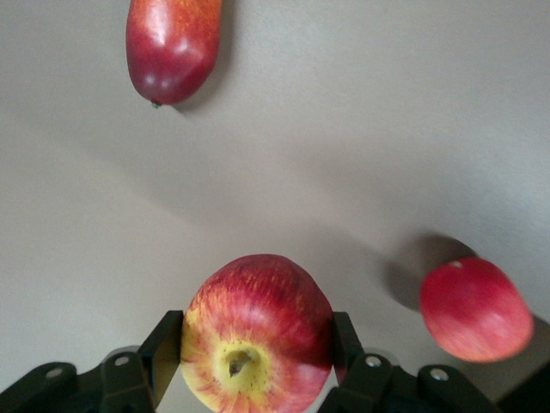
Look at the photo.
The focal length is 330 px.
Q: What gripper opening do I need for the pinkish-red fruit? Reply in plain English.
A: To fit around the pinkish-red fruit, the fingers should spread 69 mm.
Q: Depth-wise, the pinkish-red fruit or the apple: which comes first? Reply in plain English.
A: In the comparison between the pinkish-red fruit and the apple, the closer to the camera is the apple.
